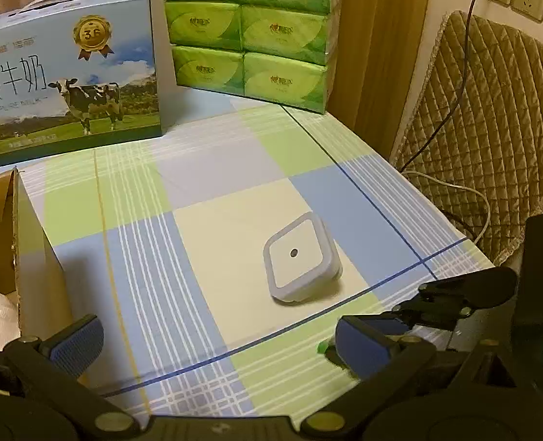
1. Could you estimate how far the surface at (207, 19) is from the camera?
48.8 centimeters
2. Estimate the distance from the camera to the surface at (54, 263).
27.0 centimeters
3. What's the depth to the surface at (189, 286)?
31.8 centimeters
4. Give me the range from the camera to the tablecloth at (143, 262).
33.1 centimeters
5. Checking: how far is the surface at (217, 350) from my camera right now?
27.7 centimeters
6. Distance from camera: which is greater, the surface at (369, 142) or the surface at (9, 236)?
The surface at (369, 142)
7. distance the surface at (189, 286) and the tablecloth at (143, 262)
5.4 centimeters
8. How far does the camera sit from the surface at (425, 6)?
74.1 centimeters
